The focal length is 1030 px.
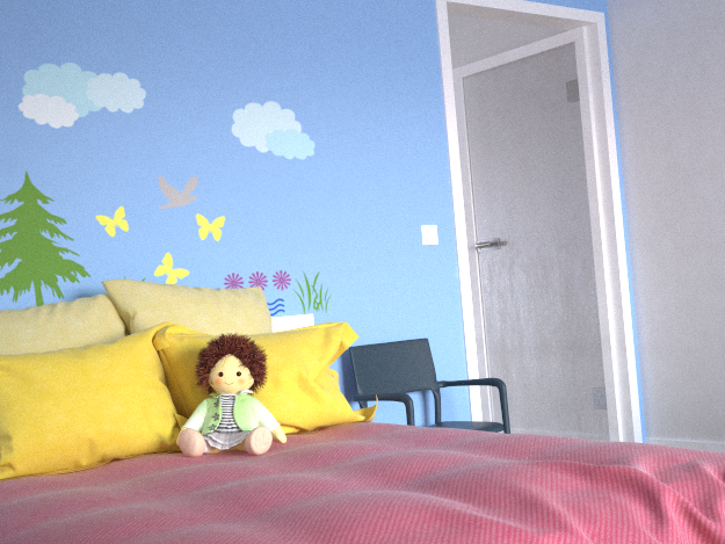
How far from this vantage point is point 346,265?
3964 mm

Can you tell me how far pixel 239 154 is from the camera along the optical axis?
3748mm

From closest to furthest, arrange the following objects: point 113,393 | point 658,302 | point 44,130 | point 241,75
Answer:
point 113,393
point 44,130
point 241,75
point 658,302

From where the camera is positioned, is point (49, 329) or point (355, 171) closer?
point (49, 329)

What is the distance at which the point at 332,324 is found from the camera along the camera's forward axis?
3.26 m

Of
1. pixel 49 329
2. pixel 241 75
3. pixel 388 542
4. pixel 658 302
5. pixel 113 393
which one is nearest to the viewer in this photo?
pixel 388 542

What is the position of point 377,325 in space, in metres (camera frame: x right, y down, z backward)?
(0.06, 0.21, -4.03)

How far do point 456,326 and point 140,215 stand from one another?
1405 millimetres

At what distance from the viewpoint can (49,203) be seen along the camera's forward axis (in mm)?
3361

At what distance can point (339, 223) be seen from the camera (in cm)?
396

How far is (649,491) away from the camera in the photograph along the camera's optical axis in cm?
183

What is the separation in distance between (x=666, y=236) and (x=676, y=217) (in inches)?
4.1

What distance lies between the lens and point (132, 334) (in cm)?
289

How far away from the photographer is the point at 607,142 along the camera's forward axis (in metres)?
4.83

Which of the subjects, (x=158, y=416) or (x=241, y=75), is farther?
(x=241, y=75)

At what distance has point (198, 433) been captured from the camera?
105 inches

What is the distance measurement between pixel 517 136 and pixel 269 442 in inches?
119

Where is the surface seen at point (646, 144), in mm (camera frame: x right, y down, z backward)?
(1333, -599, -4745)

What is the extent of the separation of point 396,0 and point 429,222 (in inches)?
35.9

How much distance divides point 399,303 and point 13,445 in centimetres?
184

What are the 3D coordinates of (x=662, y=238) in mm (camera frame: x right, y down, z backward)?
(1396, -157, -4692)

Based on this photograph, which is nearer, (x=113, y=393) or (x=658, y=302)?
(x=113, y=393)

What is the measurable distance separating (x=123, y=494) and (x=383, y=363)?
1.83 m
